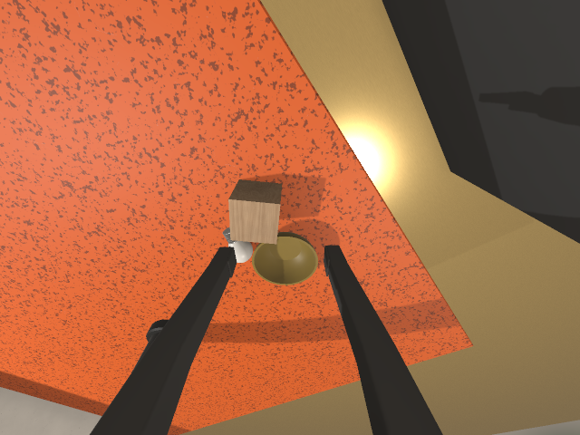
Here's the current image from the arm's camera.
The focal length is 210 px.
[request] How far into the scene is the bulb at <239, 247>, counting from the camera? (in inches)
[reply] 11.5 in.
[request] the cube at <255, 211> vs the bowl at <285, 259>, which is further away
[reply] The bowl.
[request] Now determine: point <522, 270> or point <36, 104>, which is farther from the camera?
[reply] Point <522, 270>.
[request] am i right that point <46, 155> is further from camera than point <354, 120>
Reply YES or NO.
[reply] NO.
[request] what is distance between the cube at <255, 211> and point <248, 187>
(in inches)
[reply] 1.5 in.
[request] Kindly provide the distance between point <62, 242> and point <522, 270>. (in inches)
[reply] 73.7 in.
